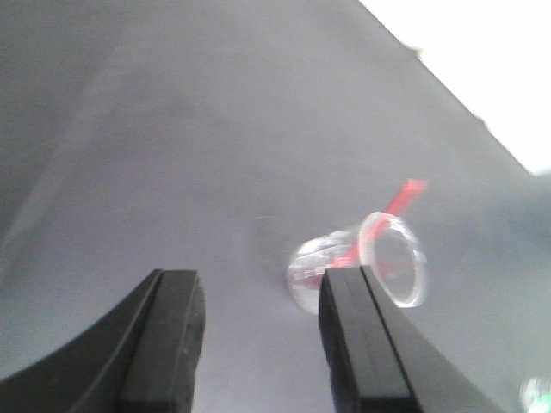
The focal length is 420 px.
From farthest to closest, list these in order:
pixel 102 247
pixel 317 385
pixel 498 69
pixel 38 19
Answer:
1. pixel 498 69
2. pixel 317 385
3. pixel 38 19
4. pixel 102 247

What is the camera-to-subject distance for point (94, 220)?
231 mm

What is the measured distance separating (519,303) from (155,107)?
0.448 meters

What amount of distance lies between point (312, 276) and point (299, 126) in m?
0.134

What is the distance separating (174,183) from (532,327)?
443 millimetres

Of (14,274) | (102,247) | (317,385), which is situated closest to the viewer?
(14,274)

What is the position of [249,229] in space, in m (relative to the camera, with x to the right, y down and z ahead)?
(-0.012, 0.029, 0.291)

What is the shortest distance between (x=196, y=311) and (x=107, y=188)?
0.160 meters

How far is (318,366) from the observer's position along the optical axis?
0.939 ft

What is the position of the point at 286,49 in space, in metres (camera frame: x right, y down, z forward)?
(0.018, -0.125, 0.383)

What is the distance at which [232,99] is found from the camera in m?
0.322

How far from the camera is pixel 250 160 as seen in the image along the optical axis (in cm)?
31.3

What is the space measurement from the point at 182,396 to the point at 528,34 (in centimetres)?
70.2

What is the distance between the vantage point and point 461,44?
1.777ft

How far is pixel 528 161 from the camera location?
2.111 ft

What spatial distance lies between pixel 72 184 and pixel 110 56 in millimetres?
92

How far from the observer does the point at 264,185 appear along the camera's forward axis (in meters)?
0.312

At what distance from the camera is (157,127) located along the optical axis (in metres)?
0.274

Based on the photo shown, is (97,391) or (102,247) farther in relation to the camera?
(102,247)

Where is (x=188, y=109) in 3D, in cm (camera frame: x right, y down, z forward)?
(-5.4, -5.4, 29.4)

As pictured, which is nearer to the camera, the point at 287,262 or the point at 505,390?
the point at 287,262

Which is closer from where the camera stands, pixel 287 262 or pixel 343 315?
pixel 343 315

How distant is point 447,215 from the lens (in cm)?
45.4
